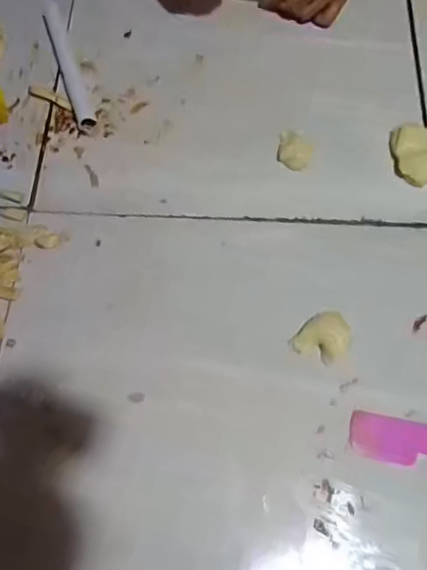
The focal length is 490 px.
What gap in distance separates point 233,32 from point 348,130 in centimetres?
22.5

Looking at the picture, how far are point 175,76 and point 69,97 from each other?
0.15 metres

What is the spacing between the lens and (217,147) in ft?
2.15

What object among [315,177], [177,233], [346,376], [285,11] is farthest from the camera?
[285,11]

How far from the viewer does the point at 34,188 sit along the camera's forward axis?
2.030 feet

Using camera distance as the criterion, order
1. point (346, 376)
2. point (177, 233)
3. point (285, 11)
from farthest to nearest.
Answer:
point (285, 11), point (177, 233), point (346, 376)

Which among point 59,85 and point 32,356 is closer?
point 32,356

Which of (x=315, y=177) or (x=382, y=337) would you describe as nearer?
(x=382, y=337)

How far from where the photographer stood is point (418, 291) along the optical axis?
1.921 feet

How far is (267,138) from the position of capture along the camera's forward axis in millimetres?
660

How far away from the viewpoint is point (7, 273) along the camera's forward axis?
0.56 m

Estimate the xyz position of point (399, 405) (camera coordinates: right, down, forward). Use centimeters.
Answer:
(19.3, 12.7, 52.9)

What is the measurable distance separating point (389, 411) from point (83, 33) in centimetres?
65.2

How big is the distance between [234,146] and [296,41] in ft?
0.62

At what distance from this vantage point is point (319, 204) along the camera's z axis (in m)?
0.64

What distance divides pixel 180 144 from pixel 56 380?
34.1 cm

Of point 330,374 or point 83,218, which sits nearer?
point 330,374

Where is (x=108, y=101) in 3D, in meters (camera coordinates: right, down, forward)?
(-0.144, -0.249, 0.676)

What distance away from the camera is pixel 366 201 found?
25.10 inches

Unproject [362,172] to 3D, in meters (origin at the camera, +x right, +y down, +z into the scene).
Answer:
(0.187, -0.142, 0.650)

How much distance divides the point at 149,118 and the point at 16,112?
18.3 centimetres

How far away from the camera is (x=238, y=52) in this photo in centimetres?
71.0

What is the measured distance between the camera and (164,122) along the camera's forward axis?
67.0 centimetres
